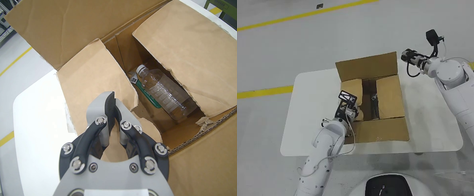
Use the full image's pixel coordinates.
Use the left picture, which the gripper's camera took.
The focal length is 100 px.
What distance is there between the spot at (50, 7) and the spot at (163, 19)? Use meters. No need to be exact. 0.21 meters
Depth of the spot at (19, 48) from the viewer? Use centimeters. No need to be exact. 171 centimeters
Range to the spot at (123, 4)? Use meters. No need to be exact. 0.18 meters
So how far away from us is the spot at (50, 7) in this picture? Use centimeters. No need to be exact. 14 centimeters
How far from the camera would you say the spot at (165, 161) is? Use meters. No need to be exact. 0.07 meters
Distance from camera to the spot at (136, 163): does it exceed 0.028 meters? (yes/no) yes
